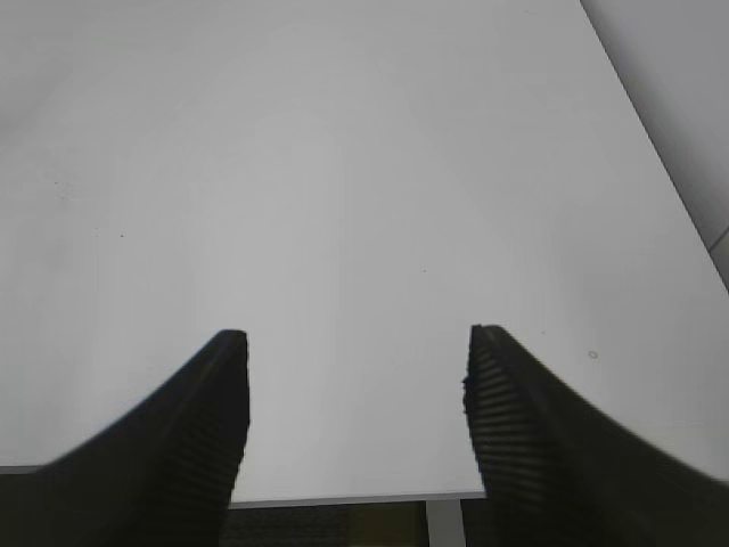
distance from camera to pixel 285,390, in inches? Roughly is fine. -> Roughly 14 in from the viewpoint.
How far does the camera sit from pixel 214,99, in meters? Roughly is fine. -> Close to 0.51 m.
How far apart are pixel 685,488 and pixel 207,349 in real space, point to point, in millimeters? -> Straight line: 79 mm.
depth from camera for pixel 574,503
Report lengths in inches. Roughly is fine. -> The depth is 3 in.
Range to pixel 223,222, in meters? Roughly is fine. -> Approximately 0.43 m.
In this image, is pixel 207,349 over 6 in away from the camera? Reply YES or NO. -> NO.
